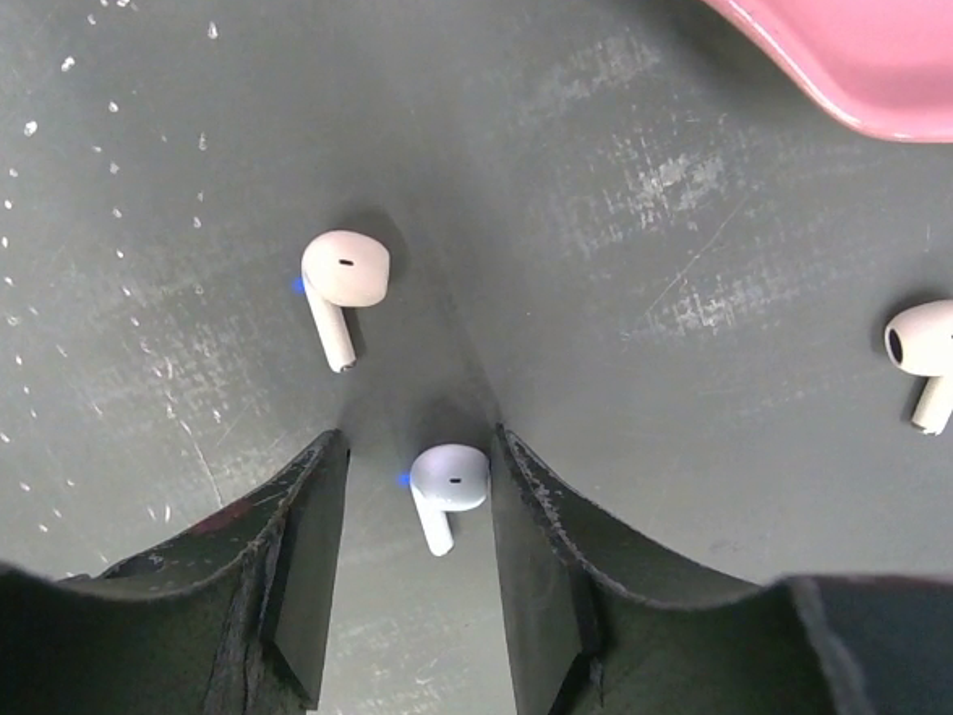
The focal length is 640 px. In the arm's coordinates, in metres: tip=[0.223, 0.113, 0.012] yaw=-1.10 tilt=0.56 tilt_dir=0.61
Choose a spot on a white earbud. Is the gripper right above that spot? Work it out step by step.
White earbud: pixel (346, 266)
Going straight down, the gripper lands at: (419, 438)
Error right in the image ≈ -0.013 m
Error up in the image ≈ 0.043 m
Image right, in the arm's axes = (cos(yaw), sin(yaw)) = (cos(-1.10), sin(-1.10)) = (0.454, -0.891)
Image up, in the arm's axes = (-sin(yaw), cos(yaw)) = (0.891, 0.454)
Move = error right · image right + error up · image up = -0.013 · (0.454, -0.891) + 0.043 · (0.891, 0.454) = (0.032, 0.031) m
Target = tip + move = (0.223, 0.113) + (0.032, 0.031) = (0.255, 0.144) m
Distance to move = √(0.032² + 0.031²) = 0.045 m
Lined up (within 0.02 m)? 0.045 ≥ 0.02, so no
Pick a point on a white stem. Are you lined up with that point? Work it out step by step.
White stem: pixel (932, 409)
Going straight down, the gripper lands at: (419, 438)
Error right in the image ≈ 0.114 m
Error up in the image ≈ 0.014 m
Image right, in the arm's axes = (cos(yaw), sin(yaw)) = (cos(-1.10), sin(-1.10)) = (0.454, -0.891)
Image up, in the arm's axes = (-sin(yaw), cos(yaw)) = (0.891, 0.454)
Move = error right · image right + error up · image up = 0.114 · (0.454, -0.891) + 0.014 · (0.891, 0.454) = (0.064, -0.095) m
Target = tip + move = (0.223, 0.113) + (0.064, -0.095) = (0.287, 0.018) m
Distance to move = √(0.064² + (-0.095)²) = 0.115 m
Lined up (within 0.02 m)? 0.115 ≥ 0.02, so no
